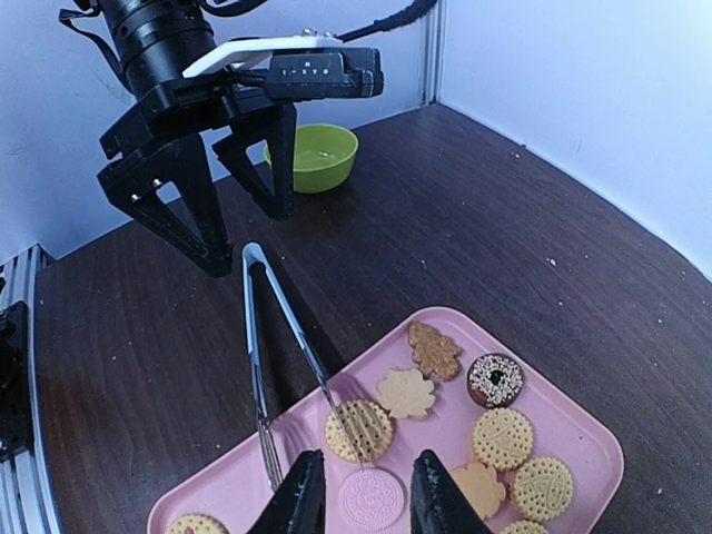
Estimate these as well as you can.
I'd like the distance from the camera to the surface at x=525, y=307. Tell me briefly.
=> Maybe 13.0 inches.
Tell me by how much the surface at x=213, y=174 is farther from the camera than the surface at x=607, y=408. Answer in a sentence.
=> It's 10.8 inches farther away.
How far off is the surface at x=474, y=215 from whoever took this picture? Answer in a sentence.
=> The surface at x=474, y=215 sits about 16.5 inches away.
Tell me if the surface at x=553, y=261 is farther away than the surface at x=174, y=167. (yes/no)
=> yes
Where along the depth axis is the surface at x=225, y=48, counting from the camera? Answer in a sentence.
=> Its depth is about 6.0 inches.
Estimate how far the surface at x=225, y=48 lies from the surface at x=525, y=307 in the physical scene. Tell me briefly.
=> Approximately 12.5 inches.
